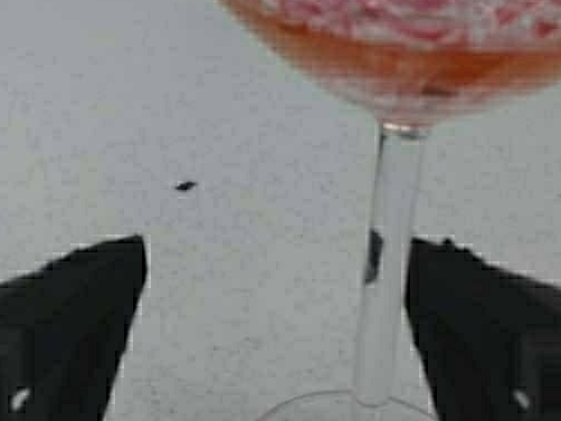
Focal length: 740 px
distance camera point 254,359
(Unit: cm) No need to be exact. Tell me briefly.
Looks like 23 cm.
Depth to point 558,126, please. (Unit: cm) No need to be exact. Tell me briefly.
Close to 39 cm.
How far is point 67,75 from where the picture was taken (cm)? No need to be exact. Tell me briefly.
Somewhere near 46 cm.
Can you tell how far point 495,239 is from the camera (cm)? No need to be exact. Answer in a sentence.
Point 495,239 sits about 29 cm away.
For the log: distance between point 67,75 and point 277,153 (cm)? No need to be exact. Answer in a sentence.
They're about 17 cm apart.
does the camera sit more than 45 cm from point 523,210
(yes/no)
No
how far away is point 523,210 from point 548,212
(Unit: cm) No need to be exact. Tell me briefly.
Roughly 1 cm.
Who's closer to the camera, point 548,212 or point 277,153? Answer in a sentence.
The closer one is point 548,212.
